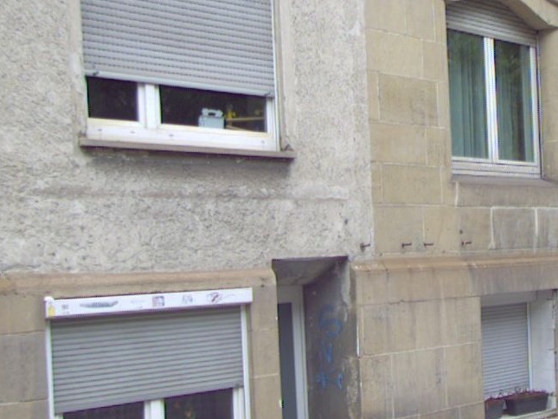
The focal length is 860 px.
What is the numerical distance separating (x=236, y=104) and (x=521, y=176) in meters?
3.38

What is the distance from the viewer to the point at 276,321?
7270 mm

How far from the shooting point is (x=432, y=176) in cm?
873

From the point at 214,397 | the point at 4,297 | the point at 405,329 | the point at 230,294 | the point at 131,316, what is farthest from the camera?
the point at 405,329

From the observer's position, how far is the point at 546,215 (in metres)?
9.86

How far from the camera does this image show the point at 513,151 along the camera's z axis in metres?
10.3

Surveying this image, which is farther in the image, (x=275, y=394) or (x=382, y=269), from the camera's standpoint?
(x=382, y=269)

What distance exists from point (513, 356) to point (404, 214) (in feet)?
8.43

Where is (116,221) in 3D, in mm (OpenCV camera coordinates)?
(-1222, 91, 6561)

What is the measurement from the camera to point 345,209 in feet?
26.2

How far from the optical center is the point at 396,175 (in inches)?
331

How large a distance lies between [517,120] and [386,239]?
14.0 ft

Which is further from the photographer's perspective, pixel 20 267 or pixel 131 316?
pixel 131 316

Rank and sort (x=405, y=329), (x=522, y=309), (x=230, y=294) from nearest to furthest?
(x=230, y=294)
(x=405, y=329)
(x=522, y=309)

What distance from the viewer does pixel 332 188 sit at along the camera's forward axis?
25.9 ft

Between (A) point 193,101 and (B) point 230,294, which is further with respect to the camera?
(A) point 193,101

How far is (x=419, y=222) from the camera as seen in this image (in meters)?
8.56

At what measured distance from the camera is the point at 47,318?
6.18 metres

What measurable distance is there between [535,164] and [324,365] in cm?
384

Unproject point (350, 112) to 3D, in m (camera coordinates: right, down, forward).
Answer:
(0.68, -0.87, 8.11)

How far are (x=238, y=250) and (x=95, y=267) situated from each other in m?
1.29

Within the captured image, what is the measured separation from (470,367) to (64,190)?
181 inches

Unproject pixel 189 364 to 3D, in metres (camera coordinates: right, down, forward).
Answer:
(-0.71, 1.20, 6.82)
